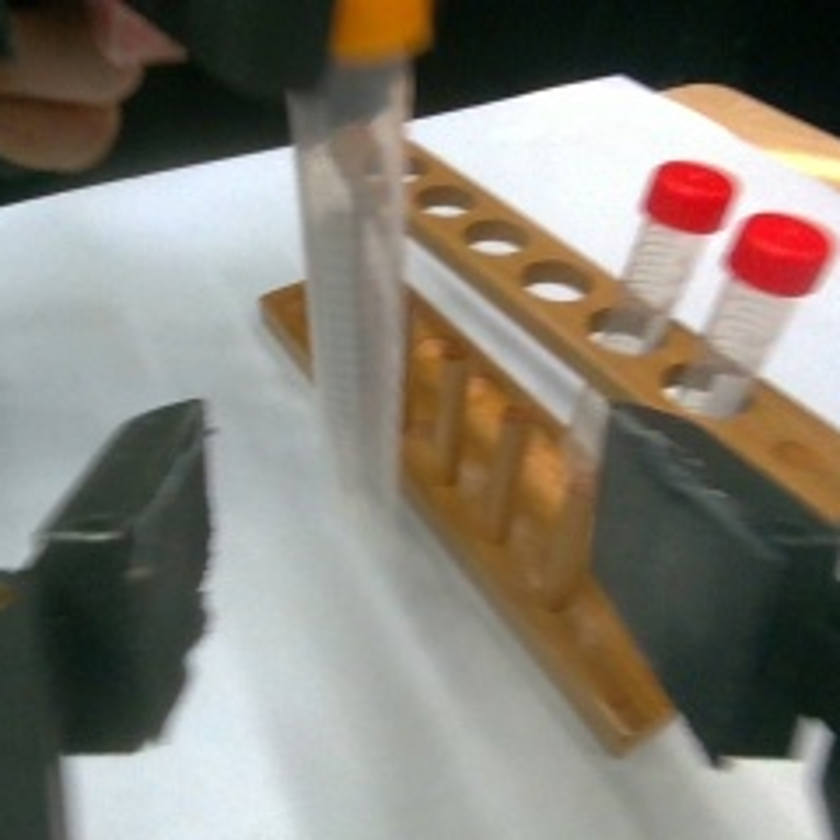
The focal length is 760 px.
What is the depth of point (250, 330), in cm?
36.6
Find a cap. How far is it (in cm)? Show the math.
Location: (785, 246)
Edges: (762, 289), (798, 217)
Span in the image = sqrt((798 - 762)^2 + (289 - 217)^2) = 80 px
Real span ≈ 1.9 cm
Distance from the camera = focal length * real span / span in the image = 760 * 1.9 / 80 = 18.1 cm
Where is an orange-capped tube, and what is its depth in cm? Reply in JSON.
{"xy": [383, 40], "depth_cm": 9.7}
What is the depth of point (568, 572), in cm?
22.3
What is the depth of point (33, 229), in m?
0.442
